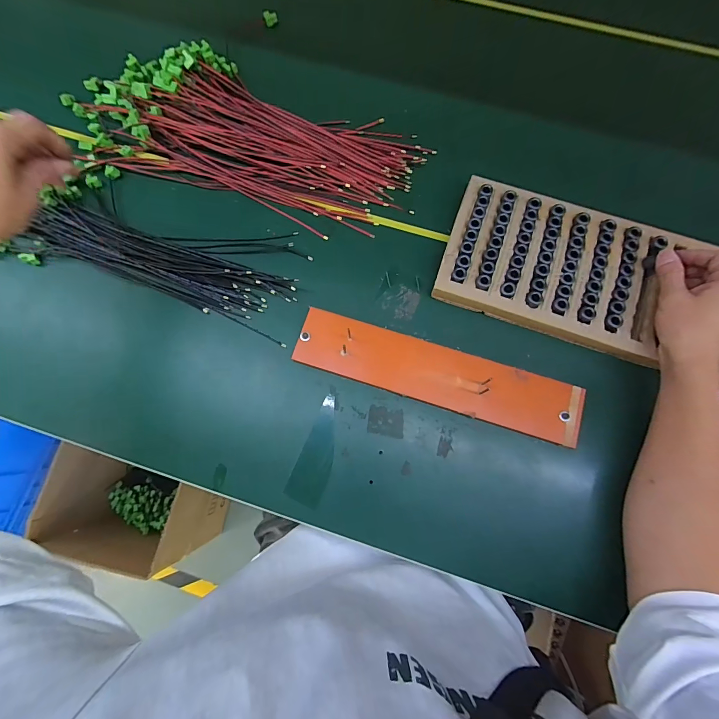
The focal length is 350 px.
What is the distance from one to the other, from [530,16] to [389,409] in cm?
78.1

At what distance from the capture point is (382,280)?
463mm

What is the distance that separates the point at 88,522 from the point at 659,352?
123.7 centimetres

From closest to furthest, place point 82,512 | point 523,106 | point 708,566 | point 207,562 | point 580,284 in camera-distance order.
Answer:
point 708,566, point 580,284, point 523,106, point 82,512, point 207,562

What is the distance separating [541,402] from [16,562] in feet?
1.61

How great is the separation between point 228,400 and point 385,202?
1.110ft

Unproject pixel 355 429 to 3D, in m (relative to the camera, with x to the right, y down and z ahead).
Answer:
(-0.005, 0.083, 0.416)

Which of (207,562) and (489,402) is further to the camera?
(207,562)

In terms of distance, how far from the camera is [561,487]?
1.309ft

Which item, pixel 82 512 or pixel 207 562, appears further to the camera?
pixel 207 562

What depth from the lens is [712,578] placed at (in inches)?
12.30

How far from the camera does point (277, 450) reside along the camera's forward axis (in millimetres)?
411

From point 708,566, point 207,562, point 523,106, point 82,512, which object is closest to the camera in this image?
point 708,566

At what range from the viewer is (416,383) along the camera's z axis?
0.42 m

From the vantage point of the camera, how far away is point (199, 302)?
45.1 cm

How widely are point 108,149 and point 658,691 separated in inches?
33.02

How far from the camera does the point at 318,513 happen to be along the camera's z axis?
39.1 cm

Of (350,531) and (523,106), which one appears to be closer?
(350,531)

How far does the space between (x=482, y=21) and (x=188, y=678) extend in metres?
1.00

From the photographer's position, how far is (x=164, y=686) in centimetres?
17.1

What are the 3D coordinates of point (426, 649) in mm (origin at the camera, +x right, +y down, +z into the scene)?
(49, 213, 255)

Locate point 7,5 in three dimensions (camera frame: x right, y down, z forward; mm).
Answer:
(-565, -566, 562)

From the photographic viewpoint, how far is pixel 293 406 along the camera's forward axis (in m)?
0.42
